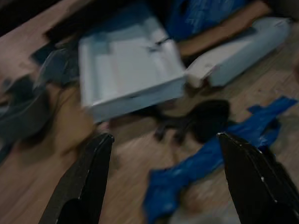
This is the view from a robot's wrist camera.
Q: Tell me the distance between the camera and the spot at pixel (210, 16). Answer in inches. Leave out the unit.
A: 9.5
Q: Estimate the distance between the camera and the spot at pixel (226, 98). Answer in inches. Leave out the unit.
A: 8.5
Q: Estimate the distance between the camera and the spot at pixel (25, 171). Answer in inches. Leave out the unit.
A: 8.8
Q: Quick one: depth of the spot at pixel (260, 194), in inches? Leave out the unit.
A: 2.8
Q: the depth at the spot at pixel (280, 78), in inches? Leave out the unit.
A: 8.5
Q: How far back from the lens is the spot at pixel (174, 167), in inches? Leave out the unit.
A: 7.0
